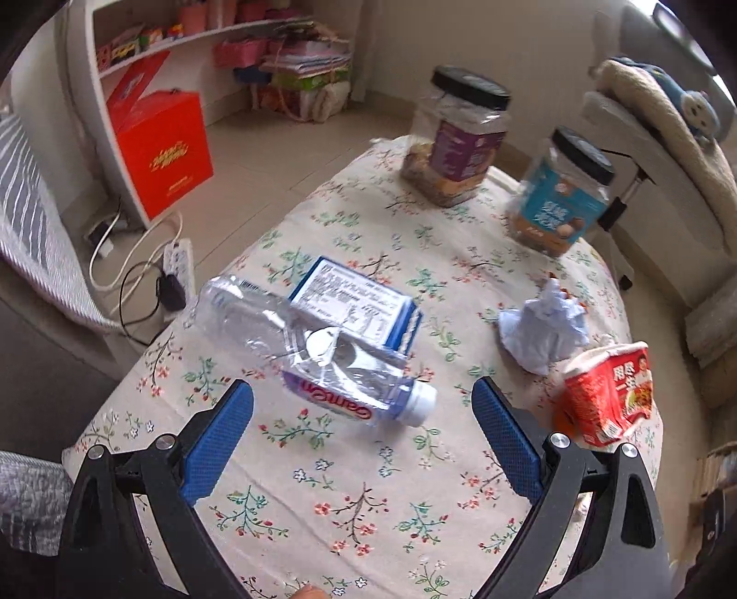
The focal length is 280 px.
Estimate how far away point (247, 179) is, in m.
0.733
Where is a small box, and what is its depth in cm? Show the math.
Position in the image: (359, 303)
Endpoints: (302, 278), (416, 332)
Size in the image = sqrt((416 - 302)^2 + (332 - 278)^2) = 126 px
Real size: about 10.7 cm
Depth = focal length * real size / size in the image = 280 * 10.7 / 126 = 23.8 cm
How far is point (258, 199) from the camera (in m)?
0.692
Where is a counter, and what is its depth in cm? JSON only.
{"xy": [322, 497], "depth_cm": 16.7}
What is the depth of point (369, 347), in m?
0.183
